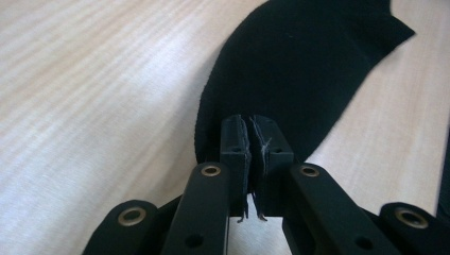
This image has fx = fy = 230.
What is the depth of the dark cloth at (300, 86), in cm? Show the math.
Actual size ≈ 7.8 cm
Edge pixels: (235, 31), (337, 118)
Size in pixels = √((337 − 235)² + (118 − 31)²) = 134 px
Distance = focal length × actual size ÷ size in pixels = 230 × 7.8 ÷ 134 = 13.4 cm
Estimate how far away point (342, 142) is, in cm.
13.0
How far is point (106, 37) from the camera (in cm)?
12.2
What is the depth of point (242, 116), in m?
0.10
